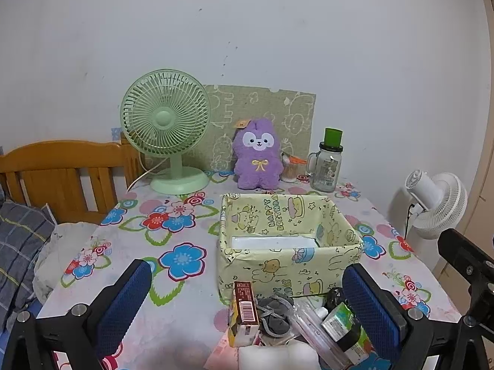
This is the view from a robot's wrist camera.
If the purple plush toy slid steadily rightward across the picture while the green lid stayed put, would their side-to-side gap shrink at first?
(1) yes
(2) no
(1)
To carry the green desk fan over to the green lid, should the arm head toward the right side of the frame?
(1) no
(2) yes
(2)
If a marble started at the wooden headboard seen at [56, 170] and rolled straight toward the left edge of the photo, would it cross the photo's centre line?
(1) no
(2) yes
(1)
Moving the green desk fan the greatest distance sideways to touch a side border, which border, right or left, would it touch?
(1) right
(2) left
(1)
